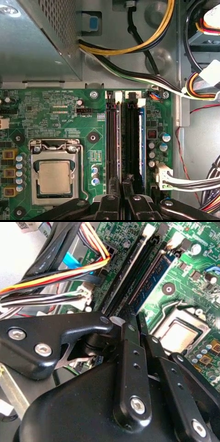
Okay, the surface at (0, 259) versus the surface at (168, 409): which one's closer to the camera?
The surface at (168, 409)
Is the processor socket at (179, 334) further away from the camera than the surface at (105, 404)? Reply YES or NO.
YES
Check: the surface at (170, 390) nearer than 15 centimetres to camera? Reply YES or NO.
YES
